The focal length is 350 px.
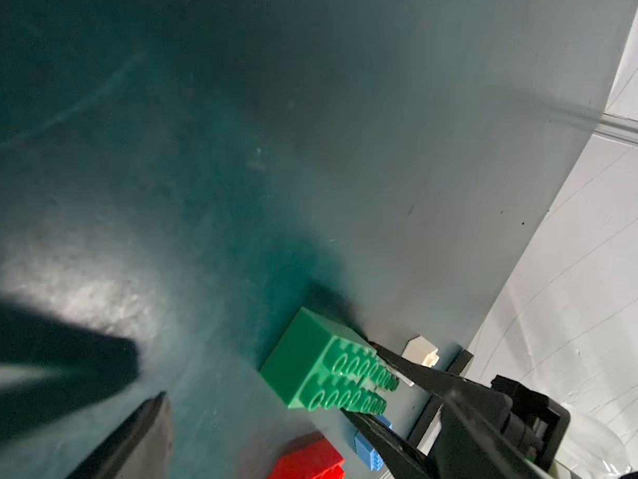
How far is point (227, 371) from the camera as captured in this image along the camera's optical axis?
4.99 inches

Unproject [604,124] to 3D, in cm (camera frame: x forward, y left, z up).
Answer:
(66.5, -53.4, 20.3)

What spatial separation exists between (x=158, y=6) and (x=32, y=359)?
2.75 inches

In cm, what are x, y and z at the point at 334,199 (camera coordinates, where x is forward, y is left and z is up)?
(12.7, -0.5, 1.4)

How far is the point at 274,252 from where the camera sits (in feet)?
0.377

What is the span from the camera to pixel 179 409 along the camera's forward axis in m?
0.116

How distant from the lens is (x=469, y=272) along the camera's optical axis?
0.379 meters

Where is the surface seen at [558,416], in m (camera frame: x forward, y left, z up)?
(0.220, -0.145, -0.099)

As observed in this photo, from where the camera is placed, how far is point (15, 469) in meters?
0.080

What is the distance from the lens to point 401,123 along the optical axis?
0.137 m

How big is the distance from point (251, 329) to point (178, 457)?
5.2cm

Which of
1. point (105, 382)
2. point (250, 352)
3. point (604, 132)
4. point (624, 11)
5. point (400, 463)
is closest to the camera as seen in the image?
point (105, 382)

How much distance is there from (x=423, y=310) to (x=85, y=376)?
10.35 inches

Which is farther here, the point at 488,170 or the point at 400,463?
the point at 488,170

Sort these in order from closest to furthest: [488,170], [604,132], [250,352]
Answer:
[250,352] < [488,170] < [604,132]

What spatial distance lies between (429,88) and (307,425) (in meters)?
0.188

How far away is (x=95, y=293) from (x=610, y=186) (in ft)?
2.766

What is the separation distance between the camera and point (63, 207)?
0.205 feet

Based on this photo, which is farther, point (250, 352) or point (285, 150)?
point (250, 352)

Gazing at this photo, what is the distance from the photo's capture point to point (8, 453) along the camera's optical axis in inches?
3.04

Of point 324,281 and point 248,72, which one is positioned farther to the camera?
point 324,281

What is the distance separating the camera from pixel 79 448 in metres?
0.092

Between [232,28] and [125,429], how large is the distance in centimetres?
8.9
